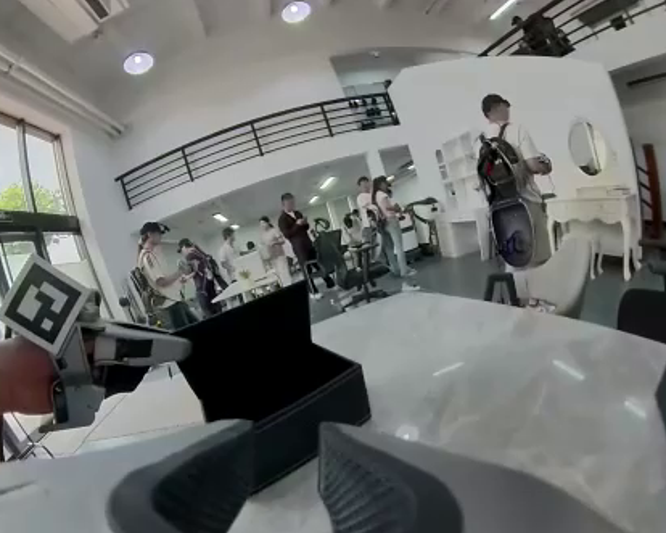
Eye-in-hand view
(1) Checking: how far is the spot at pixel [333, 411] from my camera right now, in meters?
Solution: 0.276 meters
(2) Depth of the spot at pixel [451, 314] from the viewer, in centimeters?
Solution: 60.2 centimeters
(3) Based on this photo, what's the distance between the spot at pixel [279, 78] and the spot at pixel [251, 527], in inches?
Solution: 258.2 inches
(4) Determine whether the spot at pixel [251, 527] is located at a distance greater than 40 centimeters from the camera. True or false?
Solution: False
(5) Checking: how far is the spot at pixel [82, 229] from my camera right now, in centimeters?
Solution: 282.1 centimeters
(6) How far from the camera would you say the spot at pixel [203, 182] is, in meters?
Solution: 4.423 meters
